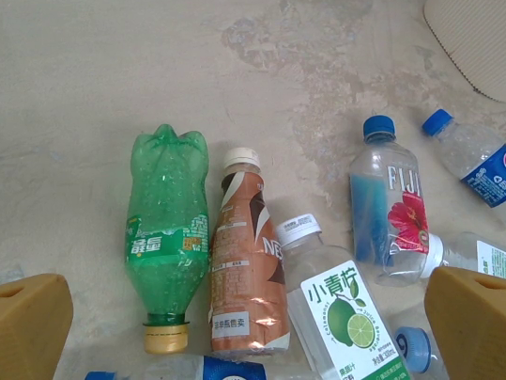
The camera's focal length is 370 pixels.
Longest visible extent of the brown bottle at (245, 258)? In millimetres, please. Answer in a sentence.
Along its longest axis, the brown bottle at (245, 258) measures 163 mm.
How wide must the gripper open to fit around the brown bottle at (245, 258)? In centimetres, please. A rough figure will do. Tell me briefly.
Measured across, the brown bottle at (245, 258) comes to 5 cm.
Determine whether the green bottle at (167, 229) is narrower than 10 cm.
yep
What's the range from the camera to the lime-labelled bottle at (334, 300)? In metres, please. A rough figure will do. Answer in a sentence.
From where the picture was taken, the lime-labelled bottle at (334, 300) is about 0.27 m away.
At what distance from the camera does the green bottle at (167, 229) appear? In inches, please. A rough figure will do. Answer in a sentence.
From the viewpoint of this photo, the green bottle at (167, 229) is 10 in away.
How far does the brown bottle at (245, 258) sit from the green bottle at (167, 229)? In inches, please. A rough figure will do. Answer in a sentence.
Measured point to point, the green bottle at (167, 229) and the brown bottle at (245, 258) are 2 in apart.
